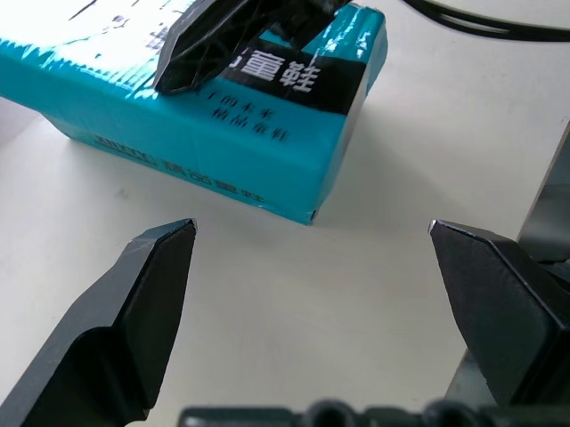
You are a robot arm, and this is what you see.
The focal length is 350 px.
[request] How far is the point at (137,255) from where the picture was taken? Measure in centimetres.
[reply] About 7 cm.
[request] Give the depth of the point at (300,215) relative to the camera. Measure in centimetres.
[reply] About 23 cm.
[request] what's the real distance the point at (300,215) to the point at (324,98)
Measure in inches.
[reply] About 3 in.
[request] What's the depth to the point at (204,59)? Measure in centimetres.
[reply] About 18 cm.
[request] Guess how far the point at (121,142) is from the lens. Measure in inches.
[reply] About 9 in.
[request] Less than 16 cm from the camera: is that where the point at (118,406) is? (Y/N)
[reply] Y.
